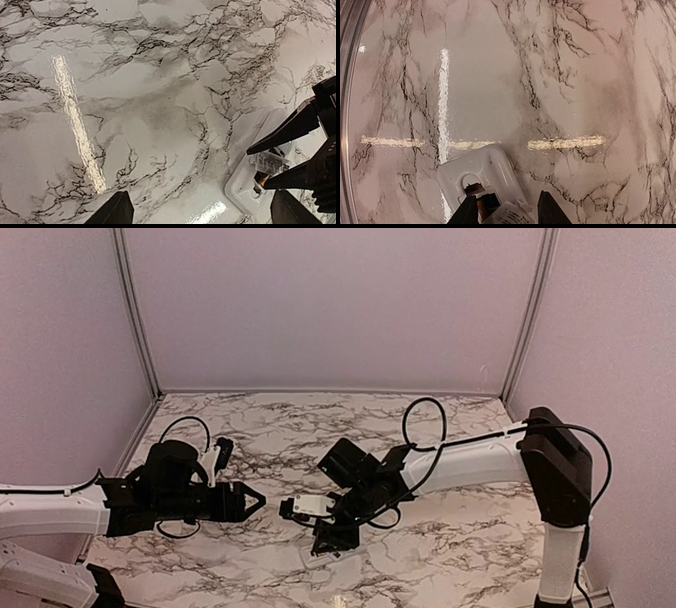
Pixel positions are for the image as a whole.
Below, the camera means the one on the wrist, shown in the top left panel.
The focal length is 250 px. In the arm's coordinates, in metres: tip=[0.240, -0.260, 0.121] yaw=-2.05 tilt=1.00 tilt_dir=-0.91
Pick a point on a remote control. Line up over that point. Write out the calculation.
Remote control: at (242, 192)
Where the gripper would land: (127, 194)
Error right in the picture ~ 0.105 m
Error up in the picture ~ 0.002 m
Picture right, in the arm's axes = (cos(yaw), sin(yaw)) = (cos(-2.05), sin(-2.05)) = (-0.461, -0.887)
Picture up, in the arm's axes = (-sin(yaw), cos(yaw)) = (0.887, -0.461)
Move = error right * picture right + error up * picture up = 0.105 * (-0.461, -0.887) + 0.002 * (0.887, -0.461) = (-0.047, -0.094) m
Goal = tip + move = (0.240, -0.260) + (-0.047, -0.094) = (0.193, -0.354) m
Distance to move = sqrt((-0.047)**2 + (-0.094)**2) = 0.105 m
Lined up before the move (within 0.02 m)? 0.105 >= 0.02, so no
